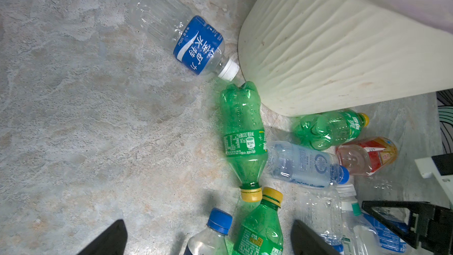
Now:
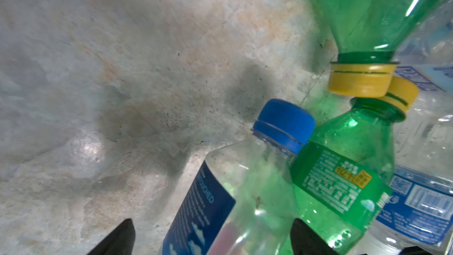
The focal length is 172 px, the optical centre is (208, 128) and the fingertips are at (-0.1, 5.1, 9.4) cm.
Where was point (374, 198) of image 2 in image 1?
[267, 251]
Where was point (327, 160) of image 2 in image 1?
[246, 234]
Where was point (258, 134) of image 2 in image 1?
[209, 226]
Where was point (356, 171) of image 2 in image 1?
[256, 238]
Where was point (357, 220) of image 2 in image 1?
out of view
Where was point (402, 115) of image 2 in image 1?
[279, 206]
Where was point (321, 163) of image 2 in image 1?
[244, 236]
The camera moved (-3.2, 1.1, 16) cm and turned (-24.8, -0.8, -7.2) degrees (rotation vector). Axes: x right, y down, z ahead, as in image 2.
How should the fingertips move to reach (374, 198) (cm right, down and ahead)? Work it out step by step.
Match in image 1: (267, 251)
Lens distortion: small
With the camera's turn undone = (267, 251) rotated by (24.8, 0.8, 7.2) degrees = (250, 166)
Disparity in x = 250 - 374 = -124 px
Pixels from centre = 250 - 208 = 42 px
Depth = (focal length * move right - pixels from centre * move ahead) / disparity = (172 * (-3.2) - 42 * 16) / (-124) = (-550.4 - 672) / (-124) = -1222.4 / (-124) = 9.9 cm
Right of the camera: about 9.6 cm
Down from the camera: about 3.7 cm
Offset = (right, down, depth) - fingertips = (9.6, 3.7, 9.9) - (-0.1, 5.1, 9.4) = (9.7, -1.4, 0.5) cm
Would closing now pinch that exact spot? no
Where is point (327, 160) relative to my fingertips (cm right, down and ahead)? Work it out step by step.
Match in image 1: (246, 234)
Lens distortion: small
With the camera's turn undone = (246, 234) rotated by (24.8, 0.8, 7.2) degrees = (235, 152)
Disparity in x = 235 - 327 = -92 px
Pixels from centre = 235 - 208 = 27 px
Depth = (focal length * move right - pixels from centre * move ahead) / disparity = (172 * (-3.2) - 27 * 16) / (-92) = (-550.4 - 432) / (-92) = -982.4 / (-92) = 10.7 cm
Right of the camera = (x - centre x) * depth / focal length = (327 - 208) * 10.7 / 172 = 7.4 cm
Down from the camera = (y - centre y) * depth / focal length = (160 - 128) * 10.7 / 172 = 2.0 cm
Offset = (right, down, depth) - fingertips = (7.4, 2.0, 10.7) - (-0.1, 5.1, 9.4) = (7.5, -3.1, 1.3) cm
Would closing now pinch that exact spot? no
